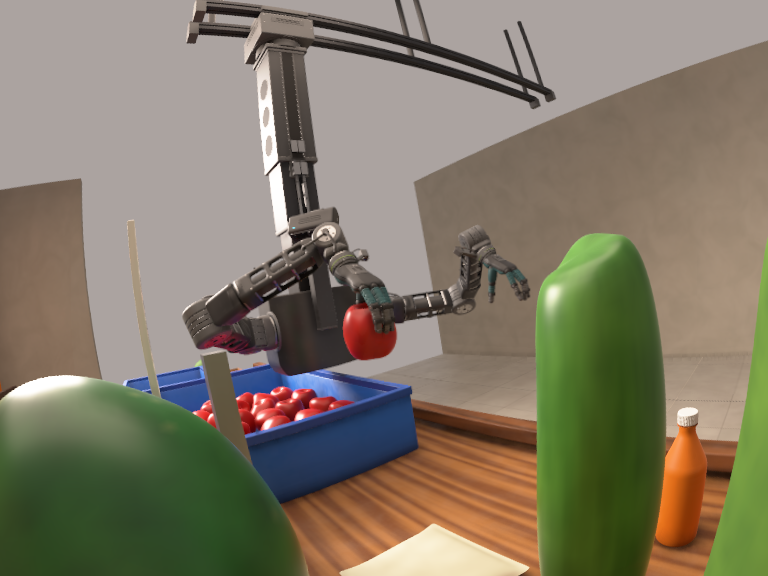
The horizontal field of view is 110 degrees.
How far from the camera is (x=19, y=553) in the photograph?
0.166m

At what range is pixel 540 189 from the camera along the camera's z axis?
4.792m

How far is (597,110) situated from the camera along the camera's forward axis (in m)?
3.904

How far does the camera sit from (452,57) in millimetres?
1839

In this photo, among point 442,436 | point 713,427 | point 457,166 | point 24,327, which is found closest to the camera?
point 442,436

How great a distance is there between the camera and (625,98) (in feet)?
11.733

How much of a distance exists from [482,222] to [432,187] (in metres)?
1.223

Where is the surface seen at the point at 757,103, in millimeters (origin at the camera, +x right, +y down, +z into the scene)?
(3625, -1791, 2353)

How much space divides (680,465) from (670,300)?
4152 millimetres

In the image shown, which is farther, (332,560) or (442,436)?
(442,436)

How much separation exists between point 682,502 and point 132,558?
2.136 ft

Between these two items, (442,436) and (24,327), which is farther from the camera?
(24,327)

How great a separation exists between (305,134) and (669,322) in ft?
13.748

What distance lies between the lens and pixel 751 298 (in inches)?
109.13

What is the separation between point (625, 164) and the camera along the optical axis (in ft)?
12.371

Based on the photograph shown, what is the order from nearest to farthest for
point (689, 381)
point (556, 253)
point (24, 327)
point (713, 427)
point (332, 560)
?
point (332, 560) → point (713, 427) → point (689, 381) → point (24, 327) → point (556, 253)

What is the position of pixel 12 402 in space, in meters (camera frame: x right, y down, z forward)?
(-0.350, 0.108, 0.249)

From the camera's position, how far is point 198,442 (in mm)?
353

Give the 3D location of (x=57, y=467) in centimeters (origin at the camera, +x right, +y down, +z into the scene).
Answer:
(-26.5, 14.6, 22.4)

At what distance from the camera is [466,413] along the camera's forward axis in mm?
1110

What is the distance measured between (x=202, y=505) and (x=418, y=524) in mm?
517

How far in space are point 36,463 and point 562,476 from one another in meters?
0.436
